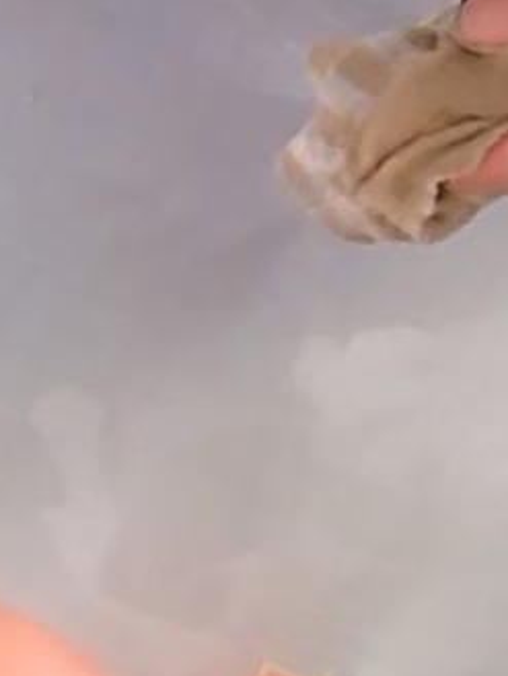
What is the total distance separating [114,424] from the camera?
52.7 centimetres

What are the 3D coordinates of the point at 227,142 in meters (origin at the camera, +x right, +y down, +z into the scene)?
(-0.012, -0.089, 0.559)

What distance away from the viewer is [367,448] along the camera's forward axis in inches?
21.21

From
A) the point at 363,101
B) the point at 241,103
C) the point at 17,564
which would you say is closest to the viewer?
the point at 363,101

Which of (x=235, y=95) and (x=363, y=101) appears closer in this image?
(x=363, y=101)

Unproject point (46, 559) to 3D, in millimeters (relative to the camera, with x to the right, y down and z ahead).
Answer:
(-83, 88, 507)

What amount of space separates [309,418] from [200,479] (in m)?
0.054

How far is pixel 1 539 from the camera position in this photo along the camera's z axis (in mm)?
505

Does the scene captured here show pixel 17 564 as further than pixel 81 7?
No

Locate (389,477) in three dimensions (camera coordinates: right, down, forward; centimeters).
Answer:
(5.8, 5.9, 53.8)

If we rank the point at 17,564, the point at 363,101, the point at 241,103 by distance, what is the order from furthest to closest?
the point at 241,103 > the point at 17,564 > the point at 363,101

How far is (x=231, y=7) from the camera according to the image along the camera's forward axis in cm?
57.1

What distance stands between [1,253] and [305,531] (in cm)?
17.9

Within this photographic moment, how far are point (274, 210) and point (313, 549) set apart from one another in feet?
0.484

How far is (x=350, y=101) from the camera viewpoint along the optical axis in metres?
0.447

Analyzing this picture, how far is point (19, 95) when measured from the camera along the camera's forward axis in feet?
1.855

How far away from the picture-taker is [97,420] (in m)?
0.526

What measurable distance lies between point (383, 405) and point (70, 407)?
13.4 centimetres

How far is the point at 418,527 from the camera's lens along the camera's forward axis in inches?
20.97

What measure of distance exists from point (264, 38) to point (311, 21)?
0.024 metres

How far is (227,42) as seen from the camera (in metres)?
0.568

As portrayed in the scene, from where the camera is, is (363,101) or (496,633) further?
(496,633)

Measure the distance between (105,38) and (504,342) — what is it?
229 millimetres
